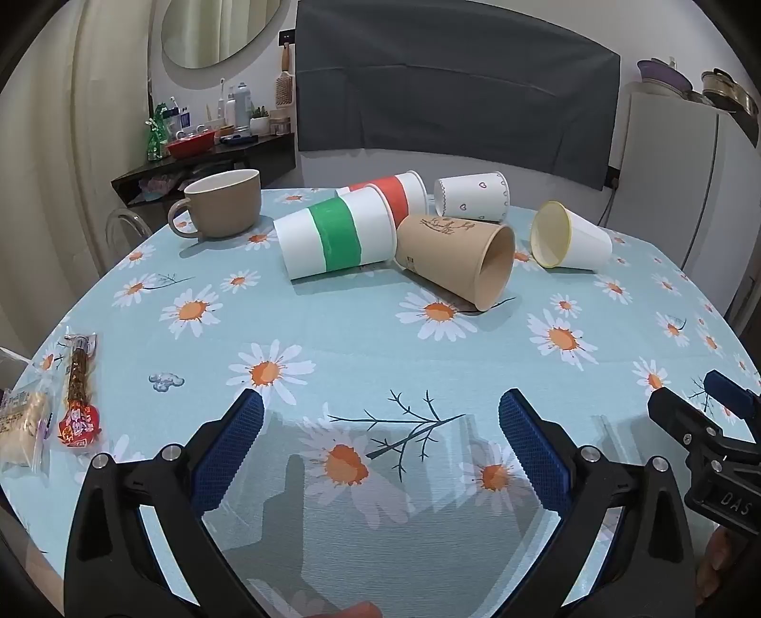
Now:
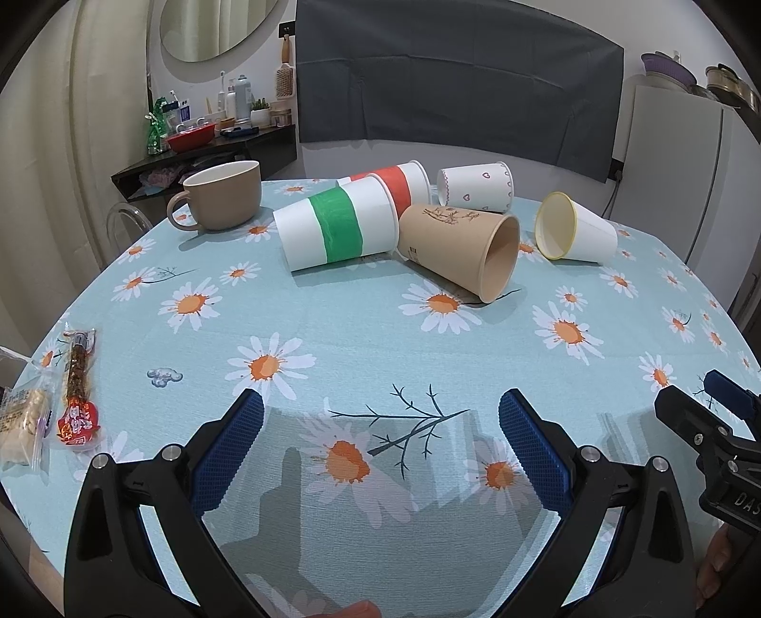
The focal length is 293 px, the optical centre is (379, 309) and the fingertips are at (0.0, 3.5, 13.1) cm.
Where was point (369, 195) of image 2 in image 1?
[368, 205]
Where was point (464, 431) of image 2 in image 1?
[460, 435]
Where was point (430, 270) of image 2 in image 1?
[427, 279]
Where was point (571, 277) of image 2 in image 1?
[566, 284]
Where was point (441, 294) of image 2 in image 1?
[437, 302]
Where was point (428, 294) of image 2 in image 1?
[425, 302]
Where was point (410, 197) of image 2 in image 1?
[407, 208]
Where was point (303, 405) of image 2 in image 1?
[302, 410]
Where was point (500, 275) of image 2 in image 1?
[495, 283]
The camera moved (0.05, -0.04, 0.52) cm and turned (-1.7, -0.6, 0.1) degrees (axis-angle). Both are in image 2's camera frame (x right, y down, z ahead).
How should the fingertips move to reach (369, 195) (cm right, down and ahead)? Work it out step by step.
In image 1: (368, 205)
Lens distortion: small
With the camera's turn undone = (368, 205) rotated by (1.7, 0.6, -0.1) degrees = (371, 195)
Parallax in x = 371 - 369 = 2 px, too small to triangulate
Estimated depth ~ 21.9 cm
Right of the camera ~ -0.8 cm
Down from the camera ~ -9.0 cm
From the fingertips = (right, down, depth) - fingertips = (-0.8, -9.0, 21.9) - (0.0, 3.5, 13.1) = (-0.8, -12.5, 8.8) cm
Between the fingers? no
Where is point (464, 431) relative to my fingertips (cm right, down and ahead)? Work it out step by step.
In image 1: (460, 435)
Lens distortion: small
With the camera's turn undone = (460, 435) rotated by (1.7, 0.6, -0.1) degrees = (463, 425)
Parallax in y = 425 - 431 = -6 px, too small to triangulate
Estimated depth ~ 13.9 cm
Right of the camera ~ 4.4 cm
Down from the camera ~ 6.4 cm
From the fingertips = (right, down, depth) - fingertips = (4.4, 6.4, 13.9) - (0.0, 3.5, 13.1) = (4.4, 2.9, 0.8) cm
Between the fingers? no
